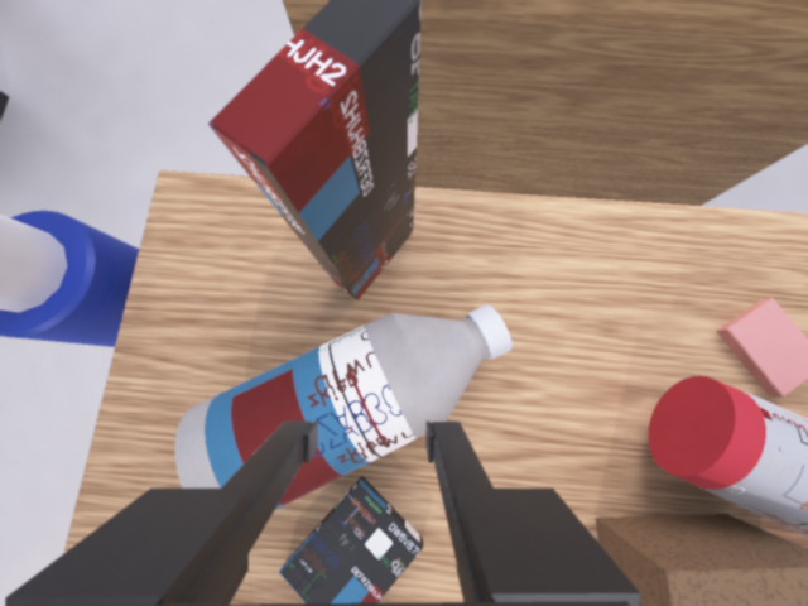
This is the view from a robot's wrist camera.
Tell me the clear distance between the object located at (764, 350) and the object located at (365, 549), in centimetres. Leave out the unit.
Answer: 24
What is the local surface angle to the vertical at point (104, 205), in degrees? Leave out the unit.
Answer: 90
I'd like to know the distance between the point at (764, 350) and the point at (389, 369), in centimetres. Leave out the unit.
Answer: 25
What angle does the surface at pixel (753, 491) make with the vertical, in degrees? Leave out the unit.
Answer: 42
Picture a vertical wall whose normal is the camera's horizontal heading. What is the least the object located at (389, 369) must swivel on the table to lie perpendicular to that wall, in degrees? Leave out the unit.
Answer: 68
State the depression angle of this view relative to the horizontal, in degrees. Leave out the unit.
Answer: 78
